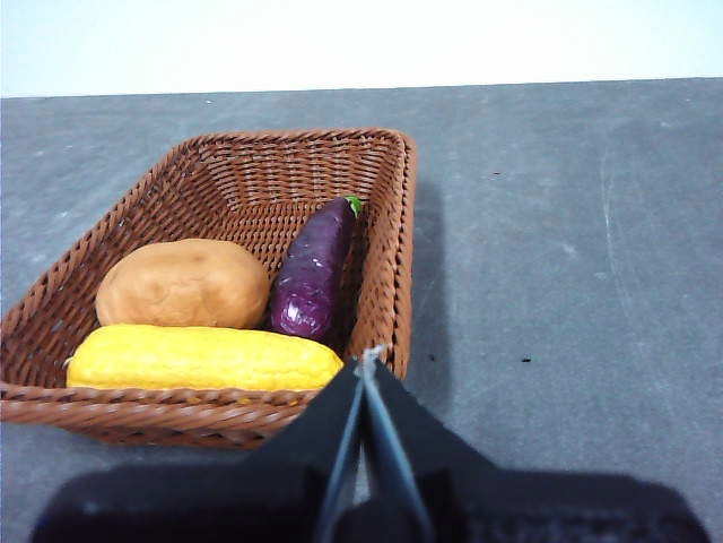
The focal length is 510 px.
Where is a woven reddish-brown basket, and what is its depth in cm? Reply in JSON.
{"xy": [246, 189], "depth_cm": 42.6}
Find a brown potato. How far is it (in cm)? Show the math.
Location: (186, 282)
Edge pixels: (103, 281), (269, 284)
Size in the image = sqrt((269 - 103)^2 + (284 - 281)^2) = 166 px
Actual size ≈ 8.5 cm
Distance from the camera = focal length * actual size / size in the image = 510 * 8.5 / 166 = 26.1 cm
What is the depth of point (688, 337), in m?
0.29
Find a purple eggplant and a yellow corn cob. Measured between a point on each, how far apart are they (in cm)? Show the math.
Purple eggplant: pixel (305, 294), depth ≈ 26.3 cm
Yellow corn cob: pixel (121, 355), depth ≈ 23.2 cm
Offset in the image plane ≈ 8.3 cm
Depth offset = 26.3 - 23.2 = 3.1 cm
Straight-line distance = sqrt(offset in the image plane^2 + depth offset^2) = sqrt(8.3^2 + 3.1^2) = 8.9 cm
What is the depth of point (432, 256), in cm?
37.3
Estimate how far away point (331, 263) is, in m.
0.29
